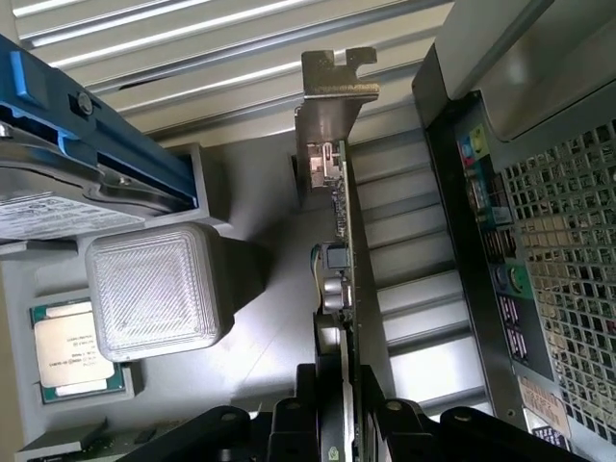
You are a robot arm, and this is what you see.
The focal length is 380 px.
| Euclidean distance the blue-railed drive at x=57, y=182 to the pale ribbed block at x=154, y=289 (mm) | 61 |
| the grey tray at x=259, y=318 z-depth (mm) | 220 |
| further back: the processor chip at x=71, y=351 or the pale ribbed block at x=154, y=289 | processor chip |
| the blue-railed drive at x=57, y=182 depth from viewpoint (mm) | 113 |
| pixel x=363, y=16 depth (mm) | 236 |
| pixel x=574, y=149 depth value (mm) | 123 |
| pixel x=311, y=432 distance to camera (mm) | 89 |
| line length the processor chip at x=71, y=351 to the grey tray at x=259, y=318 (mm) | 105 |
